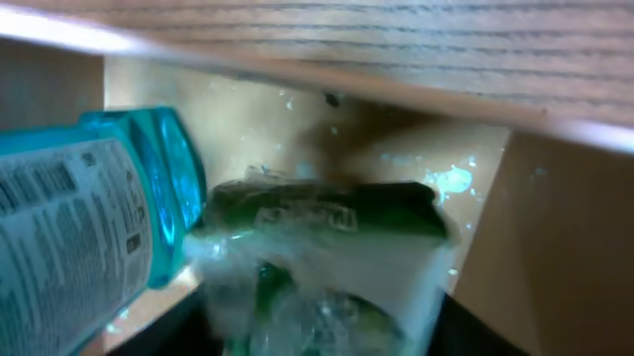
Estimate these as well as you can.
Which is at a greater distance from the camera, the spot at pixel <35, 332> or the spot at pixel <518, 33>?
spot at pixel <518, 33>
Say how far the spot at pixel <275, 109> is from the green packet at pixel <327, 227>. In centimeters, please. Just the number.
9.3
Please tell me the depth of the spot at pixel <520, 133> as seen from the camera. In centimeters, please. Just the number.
13.1
